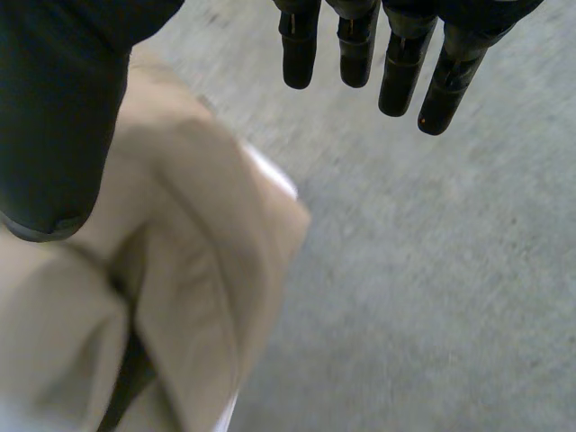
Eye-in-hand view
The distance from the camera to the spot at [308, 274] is 598 mm.
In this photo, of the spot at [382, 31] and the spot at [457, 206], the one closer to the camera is the spot at [382, 31].
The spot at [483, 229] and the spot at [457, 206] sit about 55 mm from each other.
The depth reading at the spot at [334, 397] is 695 mm.
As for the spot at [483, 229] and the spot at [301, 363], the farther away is the spot at [301, 363].
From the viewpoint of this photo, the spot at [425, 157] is 502 mm away.
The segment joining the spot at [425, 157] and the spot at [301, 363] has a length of 437 mm.
